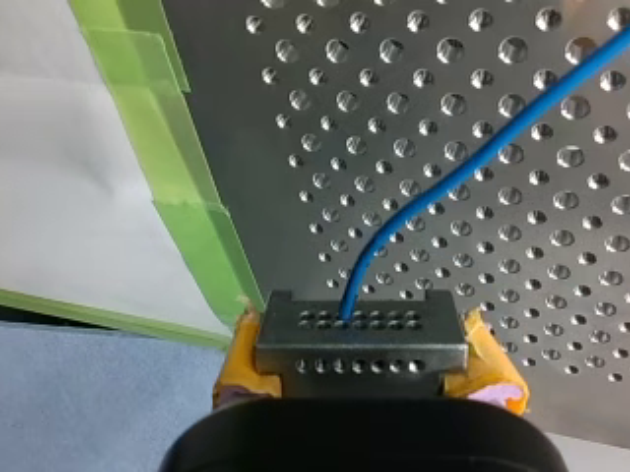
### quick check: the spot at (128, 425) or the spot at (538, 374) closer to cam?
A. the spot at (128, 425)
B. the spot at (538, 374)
B. the spot at (538, 374)

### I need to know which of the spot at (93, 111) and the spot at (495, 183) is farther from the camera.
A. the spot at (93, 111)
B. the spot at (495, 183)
A. the spot at (93, 111)

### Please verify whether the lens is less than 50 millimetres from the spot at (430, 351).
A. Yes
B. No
B. No

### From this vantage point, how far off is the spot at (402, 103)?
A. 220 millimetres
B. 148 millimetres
A. 220 millimetres

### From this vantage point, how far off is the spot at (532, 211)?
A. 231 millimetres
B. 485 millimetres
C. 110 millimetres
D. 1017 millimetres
A. 231 millimetres

